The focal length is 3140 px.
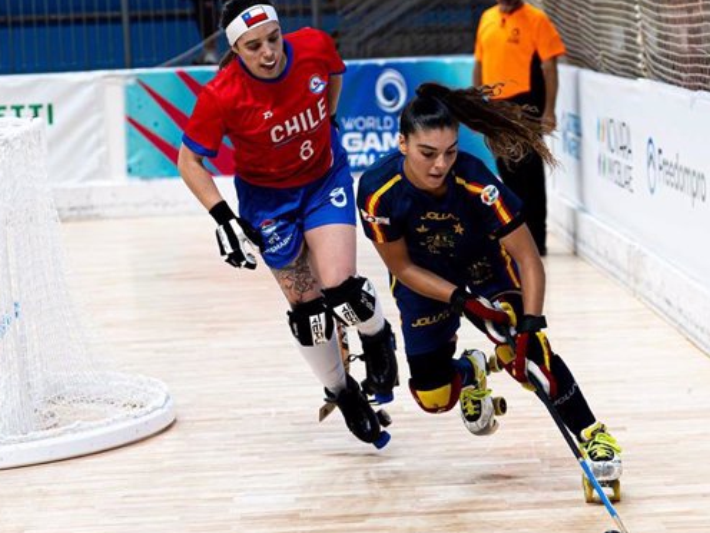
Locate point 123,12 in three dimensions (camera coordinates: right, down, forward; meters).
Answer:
(-1.98, -2.17, 26.84)

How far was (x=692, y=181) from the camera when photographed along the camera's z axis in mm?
14597

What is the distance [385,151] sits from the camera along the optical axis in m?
25.1

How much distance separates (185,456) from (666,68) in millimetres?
6462

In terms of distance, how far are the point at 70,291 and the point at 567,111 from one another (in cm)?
867

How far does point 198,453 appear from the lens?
37.2ft

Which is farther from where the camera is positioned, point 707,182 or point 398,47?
point 398,47

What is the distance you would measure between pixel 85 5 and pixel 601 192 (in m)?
9.25

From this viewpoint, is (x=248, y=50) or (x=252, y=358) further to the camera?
(x=252, y=358)

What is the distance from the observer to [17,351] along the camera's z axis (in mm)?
11260

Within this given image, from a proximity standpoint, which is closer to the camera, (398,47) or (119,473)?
(119,473)

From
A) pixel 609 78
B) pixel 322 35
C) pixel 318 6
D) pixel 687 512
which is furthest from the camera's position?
pixel 318 6

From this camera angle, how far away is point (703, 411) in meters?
11.8

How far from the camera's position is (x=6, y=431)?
1122cm

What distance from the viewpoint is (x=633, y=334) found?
48.8 ft

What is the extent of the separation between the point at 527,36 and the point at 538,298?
33.0ft

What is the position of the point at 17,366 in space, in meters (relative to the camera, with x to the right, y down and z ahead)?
(-1.21, 0.36, 11.24)

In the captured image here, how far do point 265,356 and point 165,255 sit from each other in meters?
6.52

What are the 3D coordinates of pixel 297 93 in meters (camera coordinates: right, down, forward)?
(-0.20, -0.60, 10.88)

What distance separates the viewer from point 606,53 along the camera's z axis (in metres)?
20.0

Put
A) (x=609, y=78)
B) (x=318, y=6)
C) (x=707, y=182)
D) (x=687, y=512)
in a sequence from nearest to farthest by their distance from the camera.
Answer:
(x=687, y=512)
(x=707, y=182)
(x=609, y=78)
(x=318, y=6)

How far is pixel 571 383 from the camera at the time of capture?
963cm

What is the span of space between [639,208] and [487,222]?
24.1 feet
